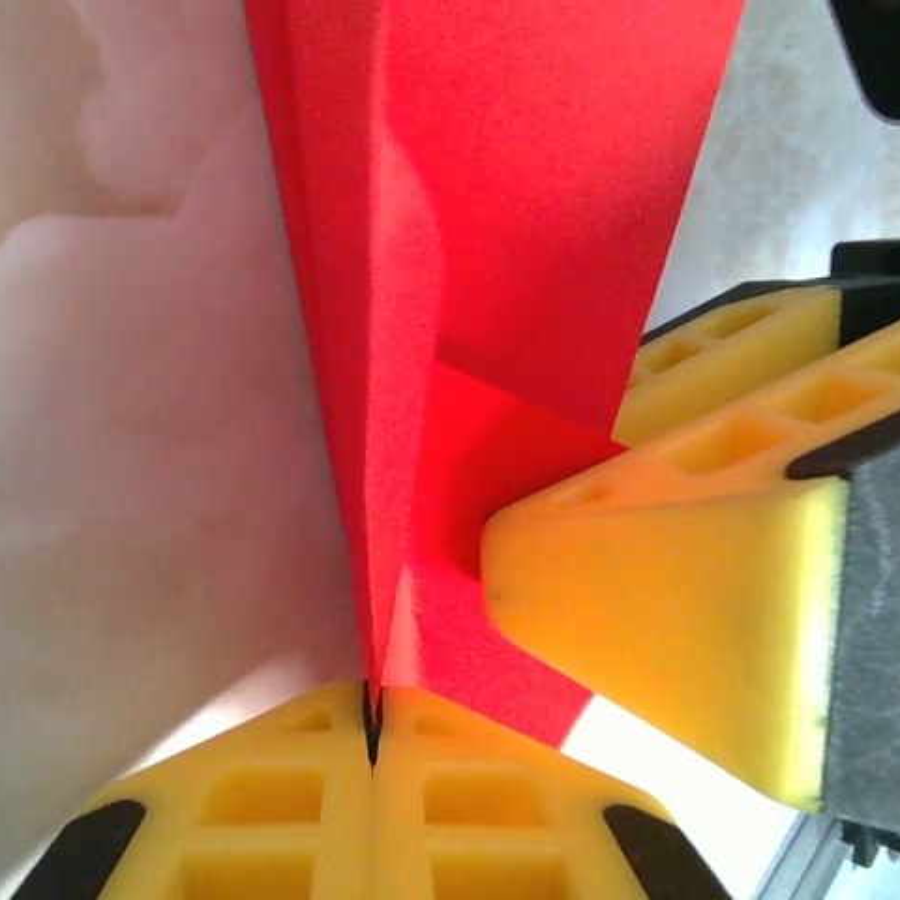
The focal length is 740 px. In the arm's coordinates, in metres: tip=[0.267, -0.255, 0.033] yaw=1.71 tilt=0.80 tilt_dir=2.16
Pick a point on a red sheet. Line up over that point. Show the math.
Red sheet: pixel (486, 158)
Going straight down, the gripper lands at: (281, 674)
Offset right in the image ~ 0.018 m
Offset up in the image ~ 0.072 m
Image right, in the arm's axes = (cos(yaw), sin(yaw)) = (cos(1.71), sin(1.71)) = (-0.139, 0.990)
Image up, in the arm's axes = (-sin(yaw), cos(yaw)) = (-0.990, -0.139)
Move = offset right * image right + offset up * image up = 0.018 * (-0.139, 0.990) + 0.072 * (-0.990, -0.139) = (-0.074, 0.008) m
Goal = tip + move = (0.267, -0.255) + (-0.074, 0.008) = (0.193, -0.247) m
Length of the move = sqrt((-0.074)**2 + 0.008**2) = 0.074 m
Lined up to begin with (within 0.02 m)? 0.074 >= 0.02, so no
